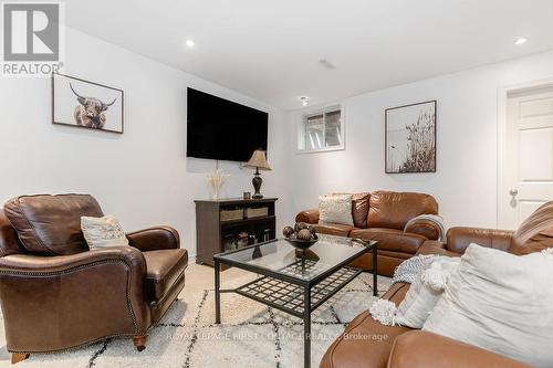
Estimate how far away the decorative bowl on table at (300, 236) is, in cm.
201.9
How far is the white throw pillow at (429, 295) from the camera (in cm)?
96.6
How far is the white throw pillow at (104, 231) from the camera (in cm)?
181.2
